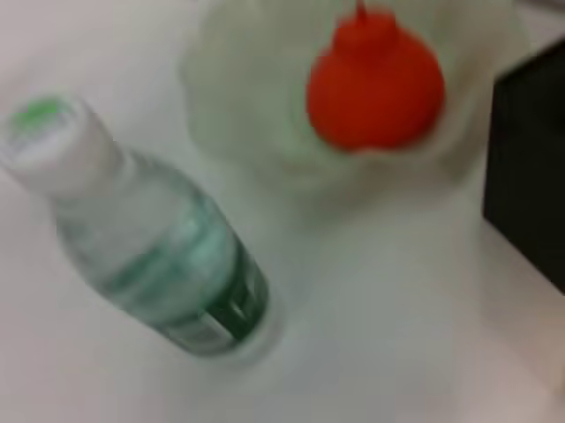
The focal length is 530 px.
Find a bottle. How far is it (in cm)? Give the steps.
Position in the image: (160, 265)
Opposite edges: (82, 276), (175, 168)
Apparent size = sqrt((175 - 82)^2 + (276 - 168)^2) = 143 px
Physical size ≈ 5.4 cm
Distance = focal length * physical size / apparent size = 530 * 5.4 / 143 = 20.0 cm
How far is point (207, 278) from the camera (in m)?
0.216
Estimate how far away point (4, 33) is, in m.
0.564
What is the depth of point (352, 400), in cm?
26.4
